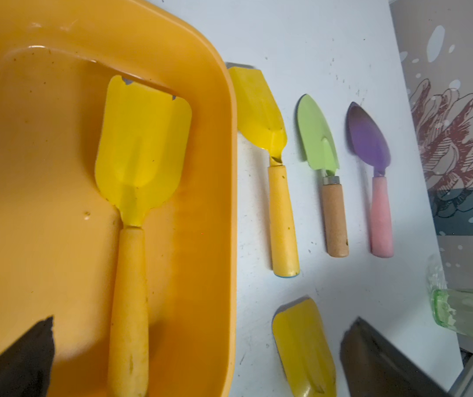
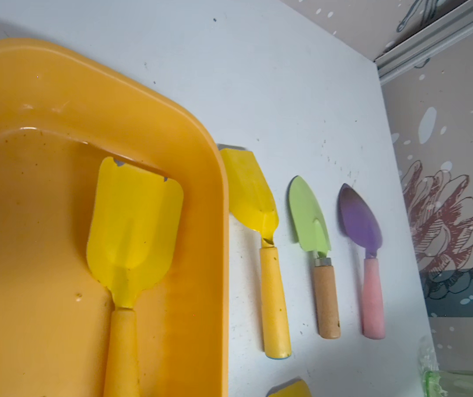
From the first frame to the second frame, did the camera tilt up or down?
up

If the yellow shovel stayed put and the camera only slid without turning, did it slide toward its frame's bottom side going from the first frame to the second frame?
no

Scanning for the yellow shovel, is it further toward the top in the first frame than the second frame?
yes

